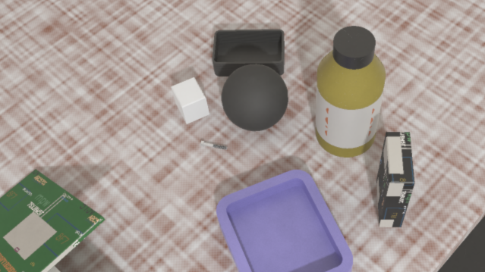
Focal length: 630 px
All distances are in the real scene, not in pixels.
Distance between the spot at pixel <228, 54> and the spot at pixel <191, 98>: 0.077 m
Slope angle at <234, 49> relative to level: 0°
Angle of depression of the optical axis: 57°
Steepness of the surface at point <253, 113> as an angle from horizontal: 63°
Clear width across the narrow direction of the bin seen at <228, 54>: 0.037 m
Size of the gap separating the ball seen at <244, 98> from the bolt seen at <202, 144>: 0.020 m
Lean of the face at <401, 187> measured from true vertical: 0°
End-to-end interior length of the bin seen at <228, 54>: 0.061 m
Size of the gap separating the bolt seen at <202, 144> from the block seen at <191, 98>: 0.024 m
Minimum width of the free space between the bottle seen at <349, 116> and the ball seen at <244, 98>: 0.025 m
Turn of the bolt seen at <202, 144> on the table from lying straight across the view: 15°
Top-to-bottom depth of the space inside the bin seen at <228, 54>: 0.016 m
